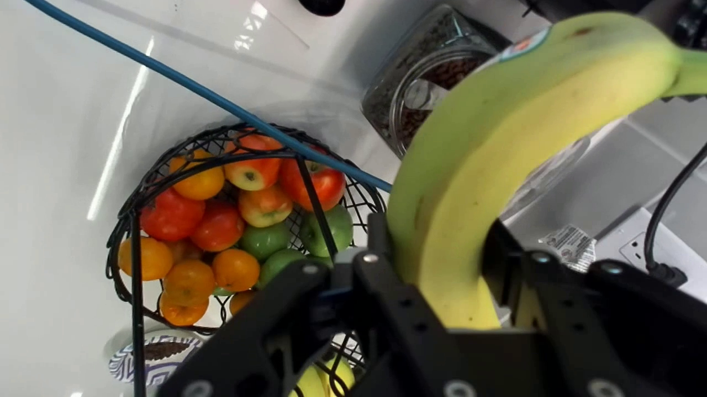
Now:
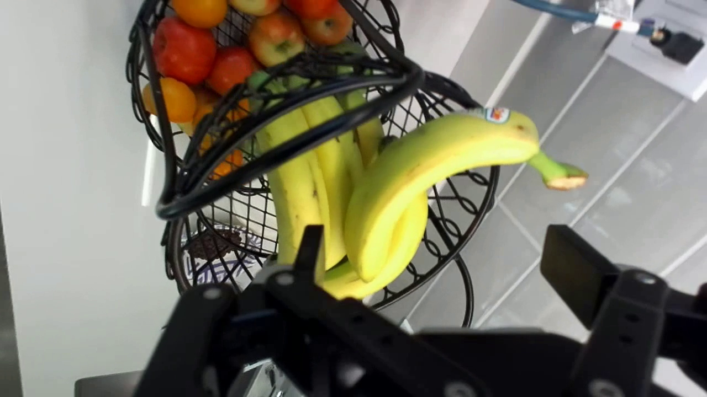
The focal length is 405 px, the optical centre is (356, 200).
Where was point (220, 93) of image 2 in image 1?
[199, 246]
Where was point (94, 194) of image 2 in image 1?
[42, 301]
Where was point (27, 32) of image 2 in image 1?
[10, 171]
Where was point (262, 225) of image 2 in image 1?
hidden
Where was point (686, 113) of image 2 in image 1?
hidden
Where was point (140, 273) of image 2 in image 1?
[73, 368]
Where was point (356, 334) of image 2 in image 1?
on the gripper
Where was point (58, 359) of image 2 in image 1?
out of view
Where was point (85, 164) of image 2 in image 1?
[40, 277]
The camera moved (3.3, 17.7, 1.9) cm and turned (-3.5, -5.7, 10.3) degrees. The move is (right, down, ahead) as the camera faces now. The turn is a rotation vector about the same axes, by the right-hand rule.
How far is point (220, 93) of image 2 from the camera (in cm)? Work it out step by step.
Same point in image 1: (199, 246)
Lens distortion: small
Without the rotation = (199, 246) rotated by (3.5, 5.7, -10.3) degrees = (253, 243)
Parallax in y = 243 - 93 = 150 px
Pixels from centre = 243 - 200 = 43 px
Depth = (focal length * move down - pixels from centre * move ahead) / parallax = (405 * 17.7 - 43 * 1.9) / 150 = (7168.5 - 81.7) / 150 = 7086.8 / 150 = 47.2 cm
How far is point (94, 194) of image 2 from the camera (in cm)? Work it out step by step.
Same point in image 1: (42, 301)
Lens distortion: small
Without the rotation = (42, 301) rotated by (3.5, 5.7, -10.3) degrees = (125, 316)
Parallax in y = 316 - 194 = 122 px
Pixels from centre = 316 - 200 = 116 px
Depth = (focal length * move down - pixels from centre * move ahead) / parallax = (405 * 17.7 - 116 * 1.9) / 122 = (7168.5 - 220.4) / 122 = 6948.1 / 122 = 57.0 cm
